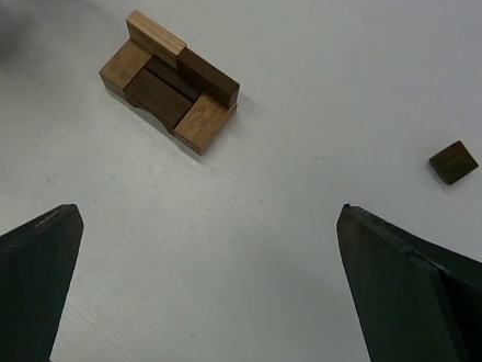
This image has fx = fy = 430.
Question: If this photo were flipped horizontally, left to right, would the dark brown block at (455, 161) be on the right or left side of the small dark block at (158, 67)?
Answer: left

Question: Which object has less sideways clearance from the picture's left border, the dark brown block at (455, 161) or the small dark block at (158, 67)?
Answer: the small dark block

